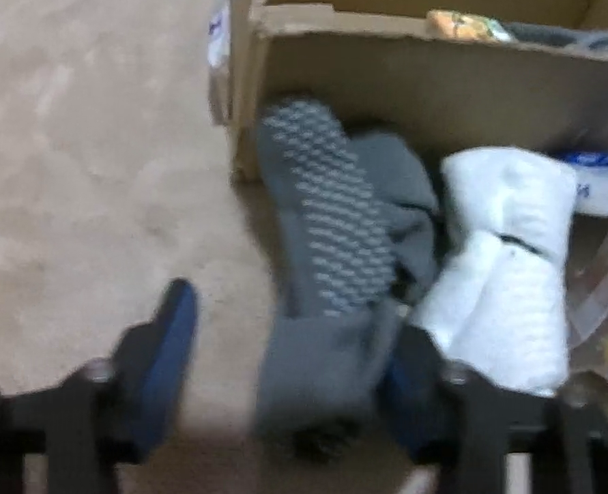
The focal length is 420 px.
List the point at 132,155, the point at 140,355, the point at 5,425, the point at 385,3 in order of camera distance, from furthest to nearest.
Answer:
the point at 385,3 > the point at 132,155 > the point at 140,355 > the point at 5,425

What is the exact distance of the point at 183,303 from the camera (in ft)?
0.358

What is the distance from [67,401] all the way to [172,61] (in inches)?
6.04

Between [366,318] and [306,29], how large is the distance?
0.066 meters

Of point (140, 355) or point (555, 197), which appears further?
point (555, 197)

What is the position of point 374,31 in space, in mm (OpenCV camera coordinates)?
(17, -49, 87)

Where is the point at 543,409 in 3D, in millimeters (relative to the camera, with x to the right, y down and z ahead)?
(51, 36, 74)

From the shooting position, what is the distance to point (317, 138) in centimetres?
10.2

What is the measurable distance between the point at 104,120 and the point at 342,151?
102mm

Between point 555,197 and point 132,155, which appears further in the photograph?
point 132,155

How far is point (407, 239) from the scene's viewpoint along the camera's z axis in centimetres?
10.7

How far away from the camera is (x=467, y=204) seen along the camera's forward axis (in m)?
0.114

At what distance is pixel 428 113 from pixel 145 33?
146 mm

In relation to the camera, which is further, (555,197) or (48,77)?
(48,77)

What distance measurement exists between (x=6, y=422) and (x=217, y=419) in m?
0.058

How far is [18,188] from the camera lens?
0.126 meters

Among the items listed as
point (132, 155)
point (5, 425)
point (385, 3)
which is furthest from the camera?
point (385, 3)

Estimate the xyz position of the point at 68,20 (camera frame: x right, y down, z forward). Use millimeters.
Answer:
(-128, -120, 177)

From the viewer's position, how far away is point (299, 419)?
0.082 meters

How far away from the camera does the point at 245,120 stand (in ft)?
0.371

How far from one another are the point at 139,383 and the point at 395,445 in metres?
0.075

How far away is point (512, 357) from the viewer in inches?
3.60

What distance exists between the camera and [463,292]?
102 millimetres
